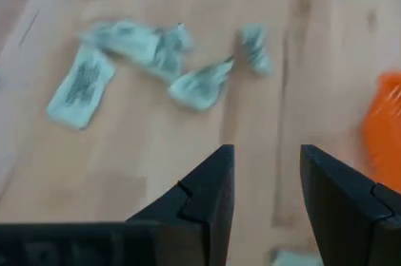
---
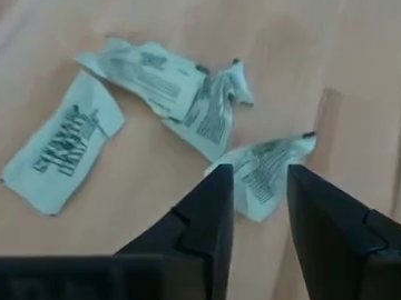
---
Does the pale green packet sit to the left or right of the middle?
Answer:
left
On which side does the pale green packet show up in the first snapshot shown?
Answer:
left
